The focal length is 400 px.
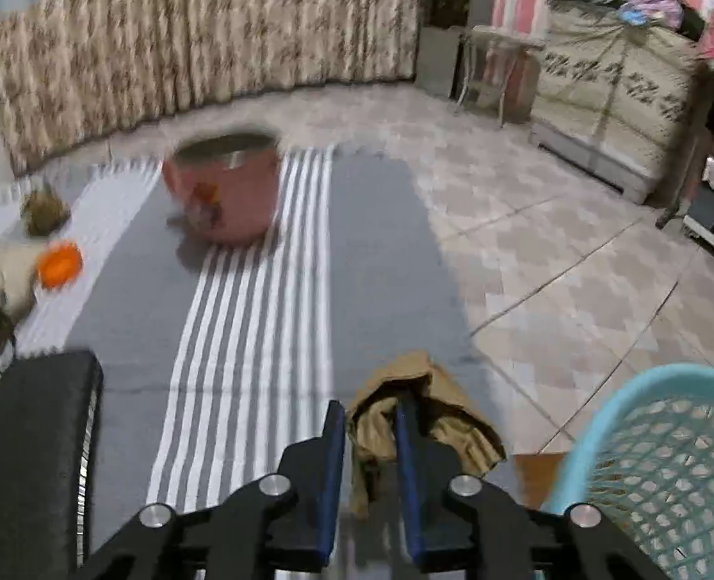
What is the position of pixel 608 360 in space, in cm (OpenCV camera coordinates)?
(61.6, 16.7, 81.6)

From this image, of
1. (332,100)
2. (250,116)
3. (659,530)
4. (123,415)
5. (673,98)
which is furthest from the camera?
(332,100)

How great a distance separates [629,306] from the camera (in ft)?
3.16

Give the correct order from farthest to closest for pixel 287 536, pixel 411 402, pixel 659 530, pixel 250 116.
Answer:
pixel 250 116
pixel 659 530
pixel 411 402
pixel 287 536

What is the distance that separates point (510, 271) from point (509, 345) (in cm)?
28.0

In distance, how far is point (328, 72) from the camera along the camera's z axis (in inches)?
94.35

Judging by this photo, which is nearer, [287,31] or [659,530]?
[659,530]

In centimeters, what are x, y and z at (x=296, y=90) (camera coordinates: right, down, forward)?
(-41.5, -134.8, 240.1)

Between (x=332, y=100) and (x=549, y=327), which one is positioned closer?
(x=549, y=327)

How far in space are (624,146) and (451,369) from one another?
6.043 ft

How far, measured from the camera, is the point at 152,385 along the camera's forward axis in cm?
18.3

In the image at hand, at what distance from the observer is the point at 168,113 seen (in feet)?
6.76

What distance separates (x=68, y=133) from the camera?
1.66 m

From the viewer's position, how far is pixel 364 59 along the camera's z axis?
95.68 inches

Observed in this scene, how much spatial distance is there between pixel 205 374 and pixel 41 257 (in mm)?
194

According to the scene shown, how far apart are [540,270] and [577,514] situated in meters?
1.11

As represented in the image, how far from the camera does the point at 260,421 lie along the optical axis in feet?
0.57

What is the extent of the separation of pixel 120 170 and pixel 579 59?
6.359 feet

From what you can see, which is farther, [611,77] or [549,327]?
[611,77]

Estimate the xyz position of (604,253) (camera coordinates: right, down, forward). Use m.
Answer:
(0.845, -0.135, 1.160)

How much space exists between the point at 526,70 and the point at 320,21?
1.33 metres

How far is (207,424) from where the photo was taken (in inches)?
6.69

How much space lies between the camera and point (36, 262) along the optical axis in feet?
0.77
